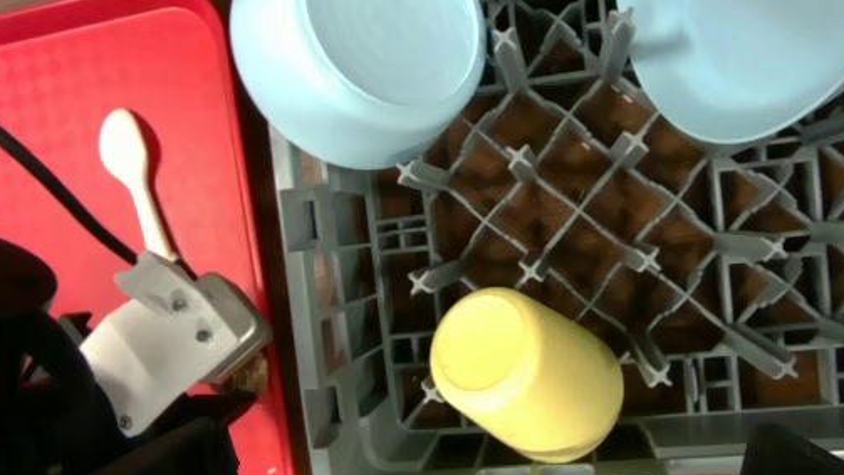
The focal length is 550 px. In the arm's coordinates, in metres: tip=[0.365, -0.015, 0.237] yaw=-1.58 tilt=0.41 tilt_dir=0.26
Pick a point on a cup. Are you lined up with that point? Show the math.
Cup: at (526, 371)
Spot straight below the gripper: (523, 317)
Error right in the picture ~ 0.002 m
Error up in the picture ~ -0.021 m
Picture right, in the arm's axes = (cos(yaw), sin(yaw)) = (cos(-1.58), sin(-1.58)) = (-0.009, -1.000)
Picture up, in the arm's axes = (-sin(yaw), cos(yaw)) = (1.000, -0.009)
Move = error right * picture right + error up * picture up = 0.002 * (-0.009, -1.000) + (-0.021) * (1.000, -0.009) = (-0.021, -0.002) m
Goal = tip + move = (0.365, -0.015) + (-0.021, -0.002) = (0.344, -0.017) m
Distance to move = sqrt((-0.021)**2 + (-0.002)**2) = 0.021 m
Lined up (within 0.02 m)? 0.021 >= 0.02, so no
